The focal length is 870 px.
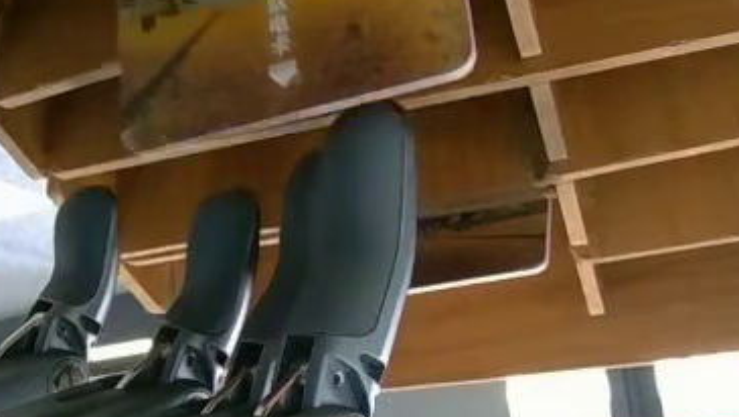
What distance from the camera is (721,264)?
201 mm

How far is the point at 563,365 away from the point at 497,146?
0.06 m

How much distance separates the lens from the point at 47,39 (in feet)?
0.52

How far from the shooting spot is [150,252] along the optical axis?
0.633ft

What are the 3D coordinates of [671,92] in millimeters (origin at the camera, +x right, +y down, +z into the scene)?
(53, -21, 163)

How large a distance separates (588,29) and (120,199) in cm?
10.8

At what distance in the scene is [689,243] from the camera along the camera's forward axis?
180 mm

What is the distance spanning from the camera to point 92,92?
17.5cm

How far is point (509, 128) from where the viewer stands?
0.18 m

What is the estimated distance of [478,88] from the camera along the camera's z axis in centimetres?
15.3

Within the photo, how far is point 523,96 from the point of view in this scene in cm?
17.7

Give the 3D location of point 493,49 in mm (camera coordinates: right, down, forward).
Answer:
(21, -27, 153)

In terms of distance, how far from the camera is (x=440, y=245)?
0.17 m

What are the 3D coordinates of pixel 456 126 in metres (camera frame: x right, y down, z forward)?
(0.017, -0.016, 0.179)
